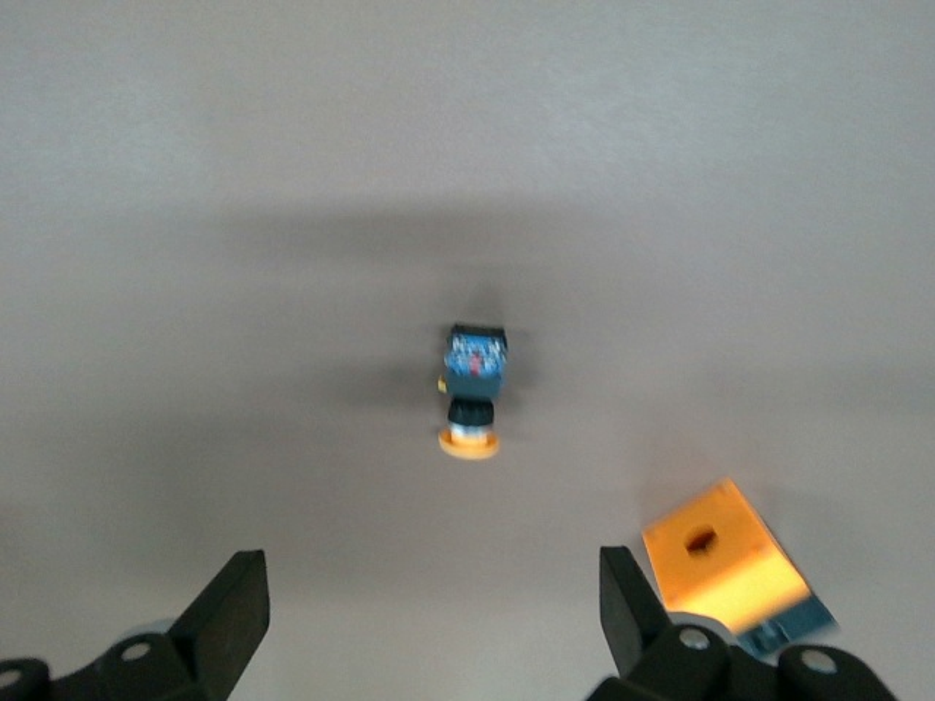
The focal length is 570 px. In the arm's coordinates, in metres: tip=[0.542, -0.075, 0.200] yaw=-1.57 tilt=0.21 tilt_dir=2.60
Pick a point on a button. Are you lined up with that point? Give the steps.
Button: pixel (472, 392)
Going straight down, the gripper lands at: (482, 365)
Offset right in the picture ≈ -0.006 m
Offset up in the picture ≈ -0.017 m
Picture right, in the arm's axes = (cos(yaw), sin(yaw)) = (cos(-1.57), sin(-1.57)) = (0.001, -1.000)
Picture up, in the arm's axes = (-sin(yaw), cos(yaw)) = (1.000, 0.001)
Move = offset right * picture right + offset up * picture up = -0.006 * (0.001, -1.000) + (-0.017) * (1.000, 0.001) = (-0.017, 0.006) m
Target = tip + move = (0.542, -0.075) + (-0.017, 0.006) = (0.525, -0.069) m
Distance to move = sqrt((-0.017)^2 + 0.006^2) = 0.018 m
Lined up (within 0.02 m)? 0.018 < 0.02, so yes
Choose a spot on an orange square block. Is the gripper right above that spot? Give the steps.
Orange square block: pixel (722, 555)
Going straight down, the gripper lands at: (482, 365)
Offset right in the picture ≈ 0.142 m
Offset up in the picture ≈ -0.104 m
Picture right, in the arm's axes = (cos(yaw), sin(yaw)) = (cos(-1.57), sin(-1.57)) = (0.001, -1.000)
Picture up, in the arm's axes = (-sin(yaw), cos(yaw)) = (1.000, 0.001)
Move = offset right * picture right + offset up * picture up = 0.142 * (0.001, -1.000) + (-0.104) * (1.000, 0.001) = (-0.104, -0.142) m
Target = tip + move = (0.542, -0.075) + (-0.104, -0.142) = (0.438, -0.217) m
Distance to move = sqrt((-0.104)^2 + (-0.142)^2) = 0.176 m
Lined up (within 0.02 m)? 0.176 >= 0.02, so no
